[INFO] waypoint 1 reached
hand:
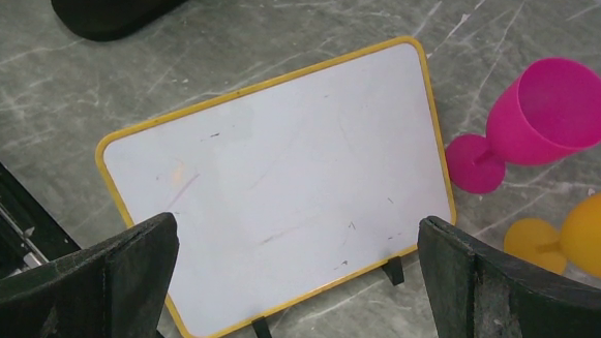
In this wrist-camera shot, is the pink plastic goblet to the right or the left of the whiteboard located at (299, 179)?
right
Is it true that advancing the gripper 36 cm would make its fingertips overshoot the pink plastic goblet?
yes
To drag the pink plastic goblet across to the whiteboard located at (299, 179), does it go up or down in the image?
down
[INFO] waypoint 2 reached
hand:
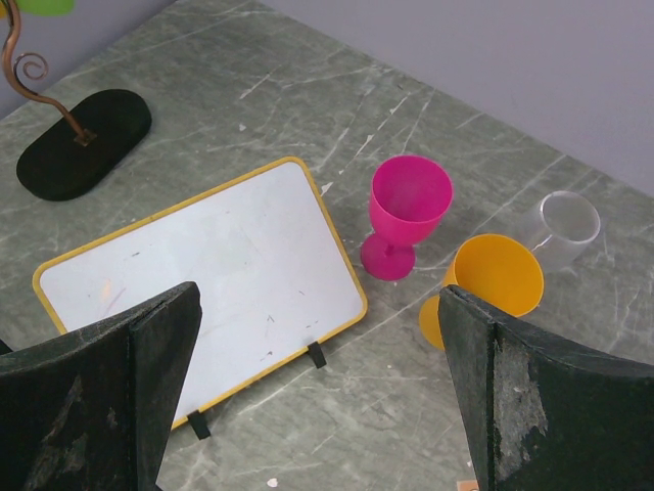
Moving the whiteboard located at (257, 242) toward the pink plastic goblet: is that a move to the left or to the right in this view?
right
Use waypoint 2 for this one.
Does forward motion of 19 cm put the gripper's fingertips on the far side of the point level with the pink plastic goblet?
no
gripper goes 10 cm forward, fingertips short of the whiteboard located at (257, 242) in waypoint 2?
yes
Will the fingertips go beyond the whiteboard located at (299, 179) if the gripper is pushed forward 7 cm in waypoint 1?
no
